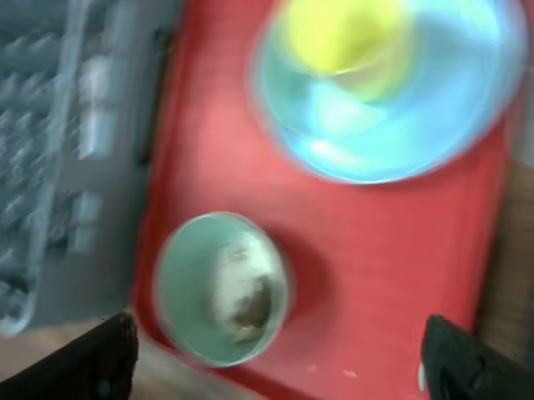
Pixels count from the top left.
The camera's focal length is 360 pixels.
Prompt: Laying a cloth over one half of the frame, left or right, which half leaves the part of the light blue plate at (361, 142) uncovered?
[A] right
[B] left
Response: [B]

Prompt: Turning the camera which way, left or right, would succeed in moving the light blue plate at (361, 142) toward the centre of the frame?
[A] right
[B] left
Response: [A]

